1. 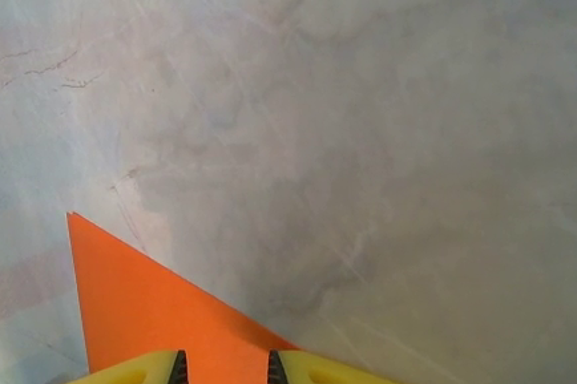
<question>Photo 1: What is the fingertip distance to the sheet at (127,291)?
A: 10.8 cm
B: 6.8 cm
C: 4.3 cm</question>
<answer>C: 4.3 cm</answer>
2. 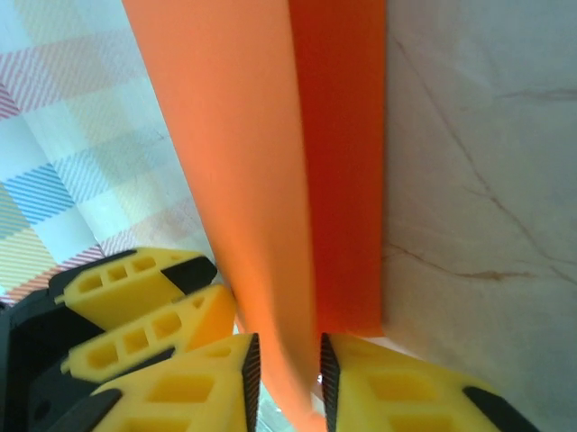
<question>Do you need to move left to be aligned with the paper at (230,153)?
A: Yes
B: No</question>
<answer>A: Yes</answer>
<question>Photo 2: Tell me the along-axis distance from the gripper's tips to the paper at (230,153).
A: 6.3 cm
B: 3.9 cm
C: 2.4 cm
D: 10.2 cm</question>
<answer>C: 2.4 cm</answer>
